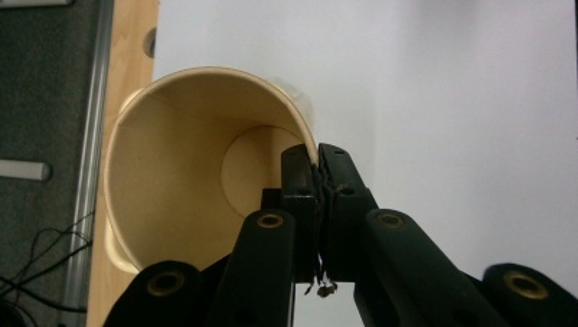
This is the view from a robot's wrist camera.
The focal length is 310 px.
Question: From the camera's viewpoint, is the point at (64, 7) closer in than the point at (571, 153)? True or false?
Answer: false

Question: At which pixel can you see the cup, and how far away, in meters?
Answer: (185, 176), 0.17 m

